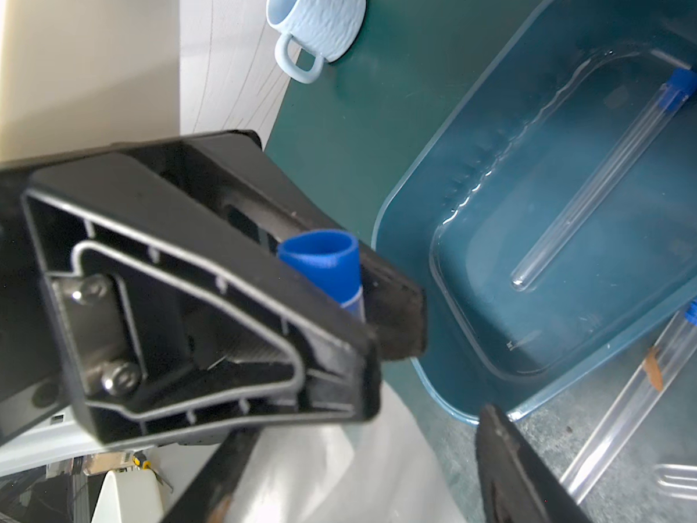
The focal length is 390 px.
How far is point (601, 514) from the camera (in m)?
0.23
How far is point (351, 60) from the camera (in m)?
0.49
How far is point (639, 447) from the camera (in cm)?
21.9
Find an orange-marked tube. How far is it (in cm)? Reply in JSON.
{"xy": [640, 388], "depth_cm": 22.3}
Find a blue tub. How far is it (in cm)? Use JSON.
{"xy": [457, 139], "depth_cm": 28.4}
